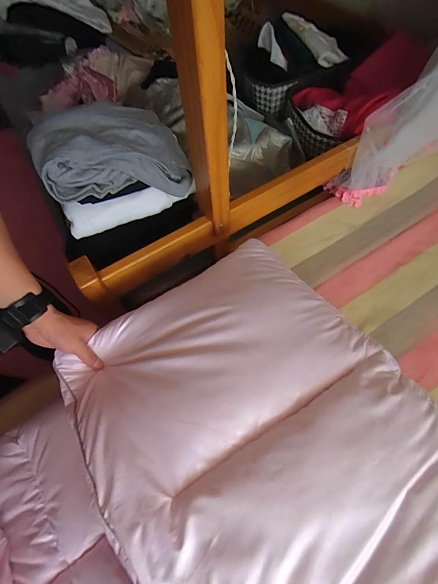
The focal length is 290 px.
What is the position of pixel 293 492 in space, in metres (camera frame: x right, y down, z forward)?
(0.080, 0.217, 0.312)

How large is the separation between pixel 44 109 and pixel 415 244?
4.430ft

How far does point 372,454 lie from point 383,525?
0.212ft

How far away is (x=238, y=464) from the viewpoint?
1.130ft

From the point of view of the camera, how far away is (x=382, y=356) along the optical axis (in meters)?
0.43

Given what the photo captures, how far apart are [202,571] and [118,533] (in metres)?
0.10

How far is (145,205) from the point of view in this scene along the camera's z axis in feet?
2.10

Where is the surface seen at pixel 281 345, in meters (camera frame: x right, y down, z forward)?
(0.087, 0.074, 0.404)

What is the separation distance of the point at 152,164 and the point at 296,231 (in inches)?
15.30

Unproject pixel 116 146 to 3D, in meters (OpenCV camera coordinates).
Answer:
(-0.193, -0.274, 0.544)

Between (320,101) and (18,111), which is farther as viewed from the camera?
(18,111)

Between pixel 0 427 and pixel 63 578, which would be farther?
pixel 0 427

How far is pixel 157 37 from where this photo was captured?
150.1 centimetres

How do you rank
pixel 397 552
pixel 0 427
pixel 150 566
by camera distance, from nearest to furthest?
pixel 397 552 < pixel 150 566 < pixel 0 427

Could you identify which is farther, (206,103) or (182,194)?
(182,194)

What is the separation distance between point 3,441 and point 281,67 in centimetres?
128.2

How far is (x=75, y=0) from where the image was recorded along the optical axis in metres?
1.53

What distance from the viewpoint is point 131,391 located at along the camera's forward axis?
1.386ft

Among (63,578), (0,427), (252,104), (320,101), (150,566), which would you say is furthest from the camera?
(252,104)

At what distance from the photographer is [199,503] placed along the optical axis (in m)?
0.33

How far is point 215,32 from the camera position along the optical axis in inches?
13.63

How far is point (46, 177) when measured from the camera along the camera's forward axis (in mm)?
523

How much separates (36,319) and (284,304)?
371 mm
